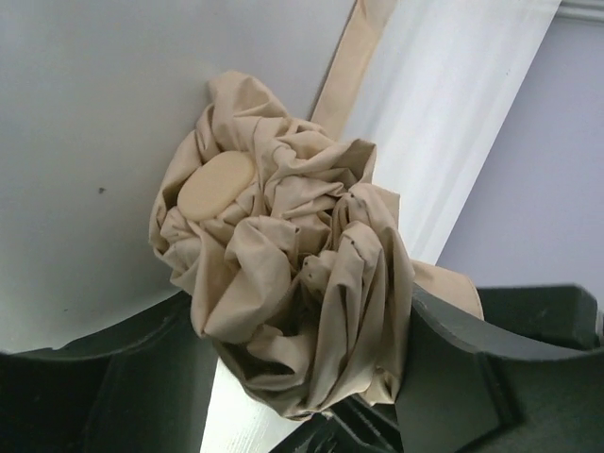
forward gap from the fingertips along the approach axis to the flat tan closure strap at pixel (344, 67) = 3 inches
